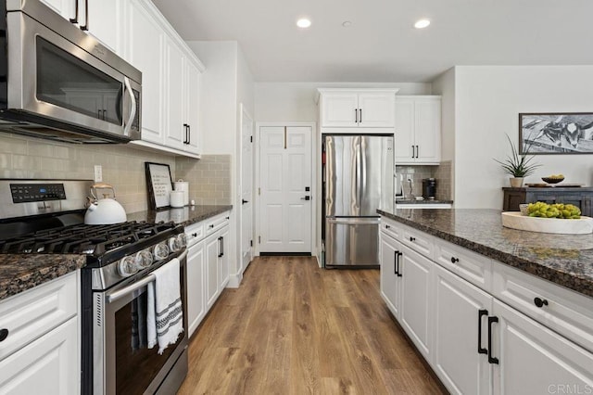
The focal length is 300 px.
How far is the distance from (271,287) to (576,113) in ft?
15.3

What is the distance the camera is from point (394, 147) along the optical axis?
3.97 metres

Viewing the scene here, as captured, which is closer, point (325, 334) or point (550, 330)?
point (550, 330)

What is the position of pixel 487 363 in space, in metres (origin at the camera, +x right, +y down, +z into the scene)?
(0.72, 0.63, 1.12)

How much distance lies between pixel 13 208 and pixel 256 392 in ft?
4.91

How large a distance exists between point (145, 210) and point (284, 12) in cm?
218

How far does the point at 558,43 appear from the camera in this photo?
11.3ft

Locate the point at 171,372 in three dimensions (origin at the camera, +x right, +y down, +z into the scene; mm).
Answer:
(-631, 884, 1505)

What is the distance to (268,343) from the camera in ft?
6.88

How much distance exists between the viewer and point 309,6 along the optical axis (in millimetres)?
2641

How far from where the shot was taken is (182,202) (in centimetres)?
287

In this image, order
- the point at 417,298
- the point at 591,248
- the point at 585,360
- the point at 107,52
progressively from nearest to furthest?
the point at 585,360
the point at 591,248
the point at 107,52
the point at 417,298

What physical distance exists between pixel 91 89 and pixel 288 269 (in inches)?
122

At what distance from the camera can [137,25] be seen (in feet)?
6.23

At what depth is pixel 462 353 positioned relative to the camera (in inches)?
51.3

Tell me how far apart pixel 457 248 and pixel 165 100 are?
223 centimetres

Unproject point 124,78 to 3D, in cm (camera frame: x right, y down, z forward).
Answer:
(-92, -64, 159)

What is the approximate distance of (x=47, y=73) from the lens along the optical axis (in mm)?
1107

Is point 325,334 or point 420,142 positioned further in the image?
point 420,142

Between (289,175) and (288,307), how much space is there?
2364 millimetres

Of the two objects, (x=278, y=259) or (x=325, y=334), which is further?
(x=278, y=259)

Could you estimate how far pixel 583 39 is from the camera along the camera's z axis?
3.37m

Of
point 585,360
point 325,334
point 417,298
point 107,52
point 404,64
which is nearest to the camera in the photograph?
point 585,360
